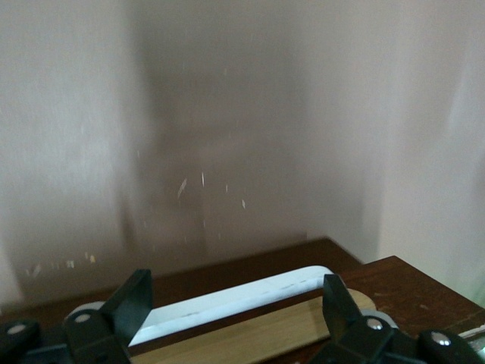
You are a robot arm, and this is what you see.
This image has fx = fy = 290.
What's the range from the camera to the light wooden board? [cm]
17.8

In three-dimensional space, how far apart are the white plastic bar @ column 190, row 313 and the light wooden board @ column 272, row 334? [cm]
5.3

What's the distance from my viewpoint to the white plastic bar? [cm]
16.4

